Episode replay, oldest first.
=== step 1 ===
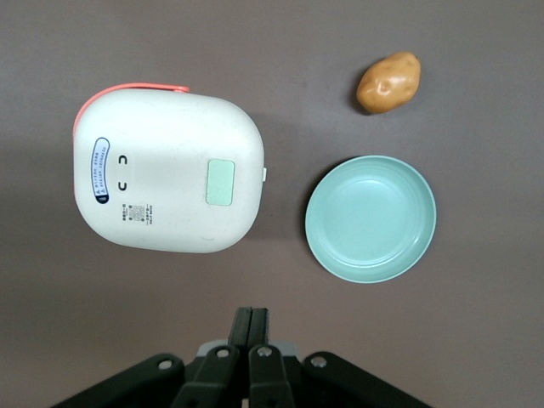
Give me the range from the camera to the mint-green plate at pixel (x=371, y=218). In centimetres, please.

51.0

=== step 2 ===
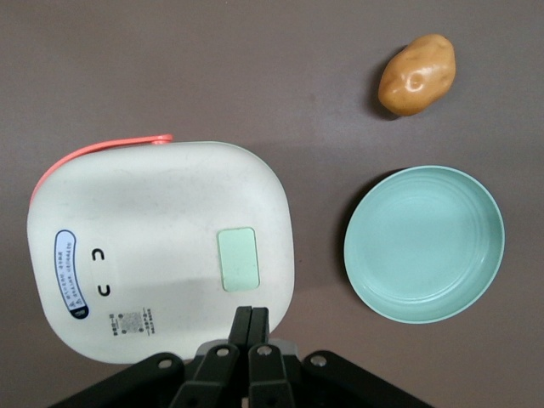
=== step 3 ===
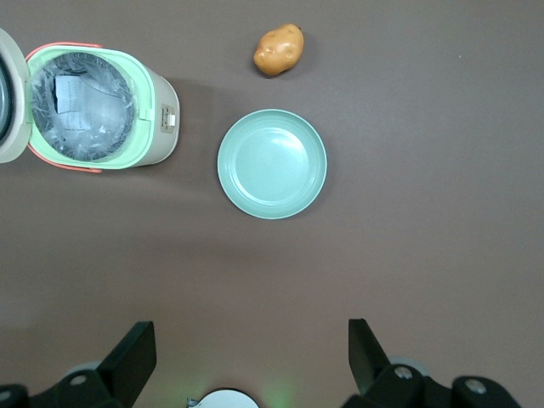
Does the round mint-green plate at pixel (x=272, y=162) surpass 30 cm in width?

No

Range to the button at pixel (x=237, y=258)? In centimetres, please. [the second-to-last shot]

22.3

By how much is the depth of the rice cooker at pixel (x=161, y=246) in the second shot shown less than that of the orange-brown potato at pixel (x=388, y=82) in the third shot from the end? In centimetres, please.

20.7

